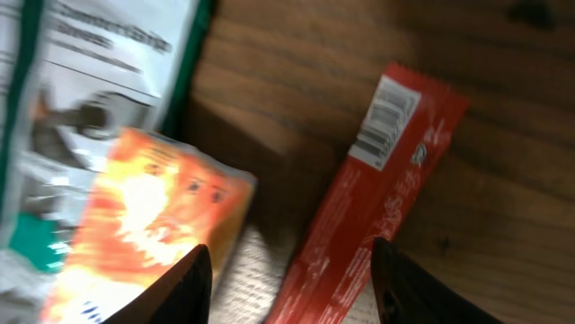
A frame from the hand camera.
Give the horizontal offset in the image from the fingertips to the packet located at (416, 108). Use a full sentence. The side-to-side move that centers the gripper on the packet located at (416, 108) is 4.9 centimeters to the right.
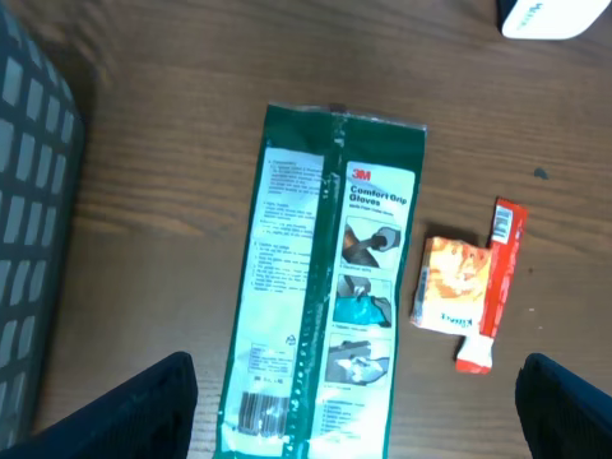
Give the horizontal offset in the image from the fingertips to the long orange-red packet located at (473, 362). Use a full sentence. The side-to-side move that centers the gripper on the long orange-red packet located at (473, 362) is 10.3 centimeters to the right.
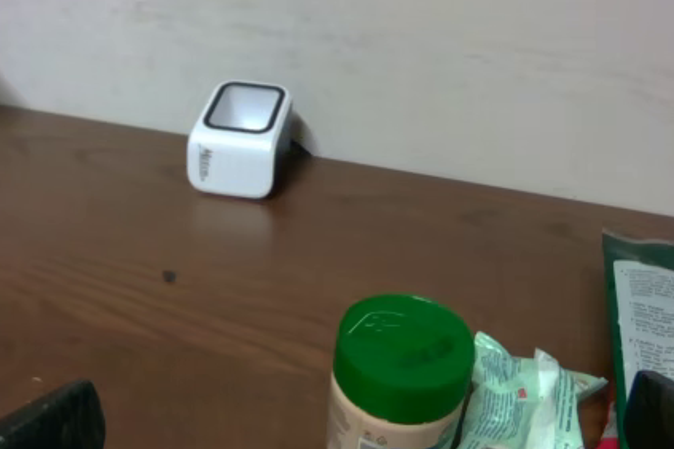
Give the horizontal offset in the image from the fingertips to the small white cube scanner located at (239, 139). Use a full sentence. The side-to-side move that centers the gripper on the small white cube scanner located at (239, 139) is 11.7 centimeters to the left.
